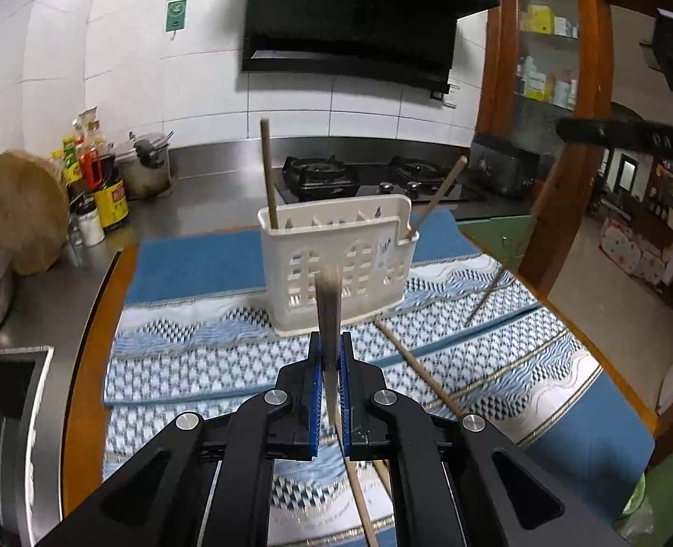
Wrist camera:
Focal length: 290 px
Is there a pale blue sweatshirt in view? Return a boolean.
False
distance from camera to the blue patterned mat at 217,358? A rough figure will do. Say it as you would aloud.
Thirty centimetres.
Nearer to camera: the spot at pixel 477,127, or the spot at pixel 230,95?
The spot at pixel 230,95.
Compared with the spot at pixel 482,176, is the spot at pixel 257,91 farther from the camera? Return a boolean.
False
